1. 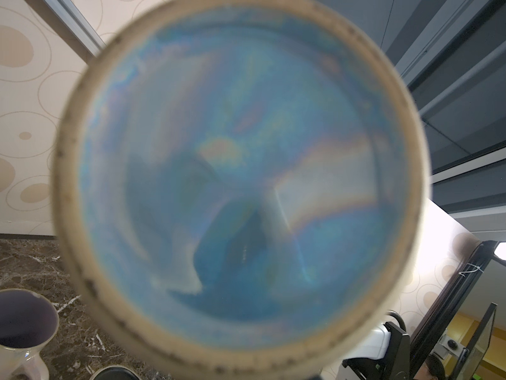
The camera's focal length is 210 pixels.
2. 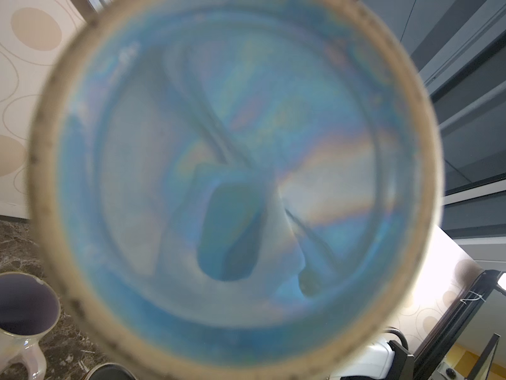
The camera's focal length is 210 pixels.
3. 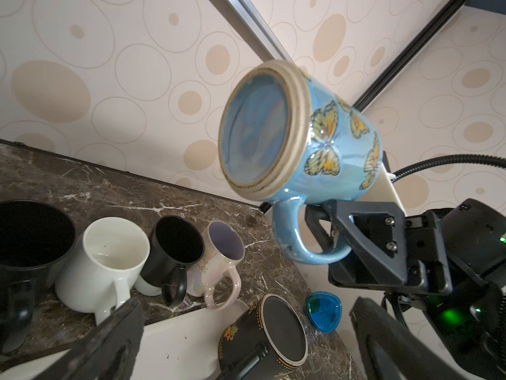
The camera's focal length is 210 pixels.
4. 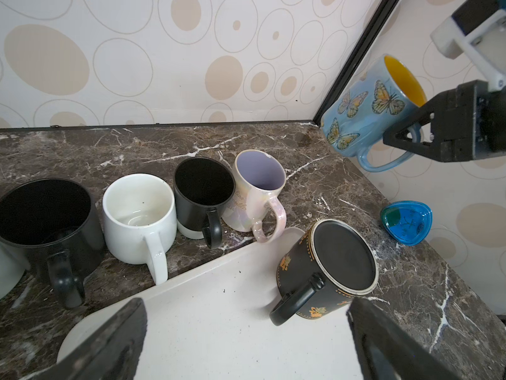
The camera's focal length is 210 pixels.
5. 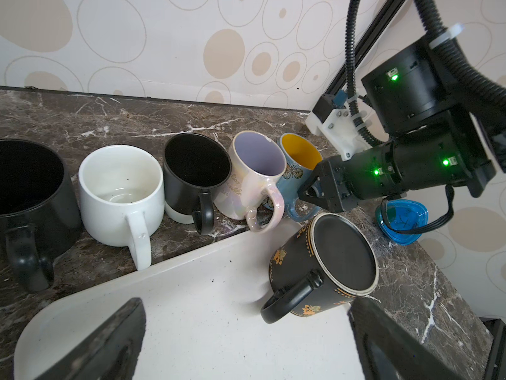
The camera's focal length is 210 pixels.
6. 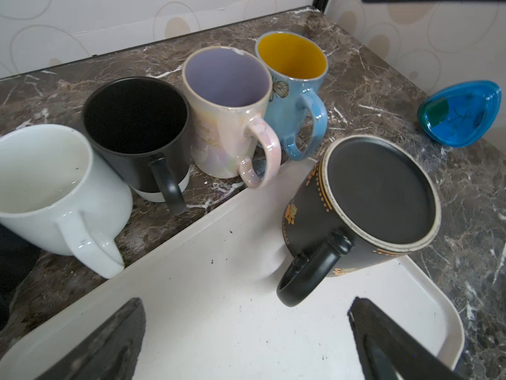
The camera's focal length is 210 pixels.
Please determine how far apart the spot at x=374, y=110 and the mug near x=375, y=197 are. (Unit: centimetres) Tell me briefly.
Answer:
Just about 31cm.
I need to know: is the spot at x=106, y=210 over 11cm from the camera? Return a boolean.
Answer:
True
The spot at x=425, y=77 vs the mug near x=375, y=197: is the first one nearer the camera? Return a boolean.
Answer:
False
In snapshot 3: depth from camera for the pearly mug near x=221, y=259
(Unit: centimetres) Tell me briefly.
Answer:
About 36cm from the camera.
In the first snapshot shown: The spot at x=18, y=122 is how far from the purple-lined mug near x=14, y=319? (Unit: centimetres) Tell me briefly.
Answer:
That's roughly 32cm.
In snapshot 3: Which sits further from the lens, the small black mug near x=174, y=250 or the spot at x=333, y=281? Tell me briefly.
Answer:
It would be the small black mug near x=174, y=250.
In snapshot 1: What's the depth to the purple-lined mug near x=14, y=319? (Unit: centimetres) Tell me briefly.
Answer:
29cm from the camera.
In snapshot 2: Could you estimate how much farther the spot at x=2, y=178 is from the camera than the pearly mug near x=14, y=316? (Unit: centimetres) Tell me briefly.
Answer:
Close to 16cm.
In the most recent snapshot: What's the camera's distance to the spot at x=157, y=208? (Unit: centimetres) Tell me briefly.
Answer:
25cm, roughly.
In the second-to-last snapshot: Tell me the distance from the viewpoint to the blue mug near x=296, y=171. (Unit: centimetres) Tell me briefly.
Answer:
The camera is 33cm from the blue mug near x=296, y=171.
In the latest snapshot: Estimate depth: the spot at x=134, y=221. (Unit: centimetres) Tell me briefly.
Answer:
The spot at x=134, y=221 sits about 24cm away.
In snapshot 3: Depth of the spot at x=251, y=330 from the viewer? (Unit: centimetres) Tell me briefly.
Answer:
Roughly 33cm from the viewpoint.
